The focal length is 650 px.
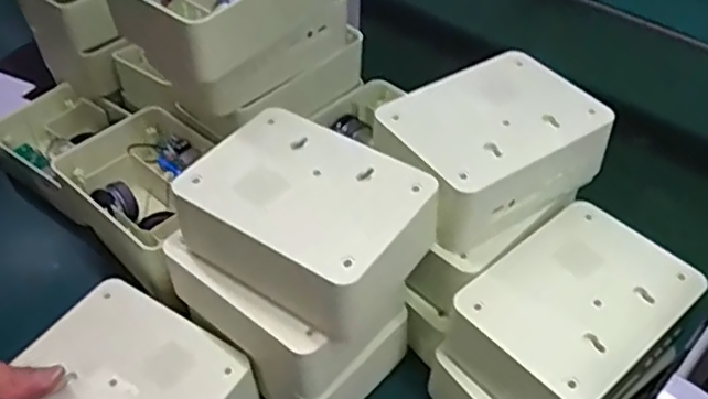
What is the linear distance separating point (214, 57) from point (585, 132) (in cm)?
25.2

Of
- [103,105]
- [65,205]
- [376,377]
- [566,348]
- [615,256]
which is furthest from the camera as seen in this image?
[103,105]

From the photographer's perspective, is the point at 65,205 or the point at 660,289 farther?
the point at 65,205

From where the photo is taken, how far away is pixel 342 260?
1.169ft

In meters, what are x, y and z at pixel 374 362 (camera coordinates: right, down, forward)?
(0.014, 0.114, 0.461)

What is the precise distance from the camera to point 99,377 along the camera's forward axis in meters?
0.435

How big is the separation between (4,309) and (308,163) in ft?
1.162

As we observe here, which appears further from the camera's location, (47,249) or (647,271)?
(47,249)

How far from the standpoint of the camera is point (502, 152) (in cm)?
42.1

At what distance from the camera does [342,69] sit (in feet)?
1.859

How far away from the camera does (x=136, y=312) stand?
1.531ft

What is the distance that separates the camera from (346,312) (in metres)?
0.384

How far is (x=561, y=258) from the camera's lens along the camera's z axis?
43.0 cm

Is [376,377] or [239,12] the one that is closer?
[239,12]

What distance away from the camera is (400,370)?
0.491m

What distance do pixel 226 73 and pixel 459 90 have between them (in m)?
0.163

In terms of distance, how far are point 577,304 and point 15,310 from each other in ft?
1.579

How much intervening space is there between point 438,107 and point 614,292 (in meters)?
0.167

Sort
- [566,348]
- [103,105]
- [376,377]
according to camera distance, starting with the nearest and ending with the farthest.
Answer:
[566,348] → [376,377] → [103,105]

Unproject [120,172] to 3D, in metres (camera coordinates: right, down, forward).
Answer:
(-0.194, -0.022, 0.544)

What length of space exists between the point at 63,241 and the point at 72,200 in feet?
0.163

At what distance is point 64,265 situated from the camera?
23.58 inches

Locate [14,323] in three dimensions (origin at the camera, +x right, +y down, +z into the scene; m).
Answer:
(-0.307, 0.112, 0.592)
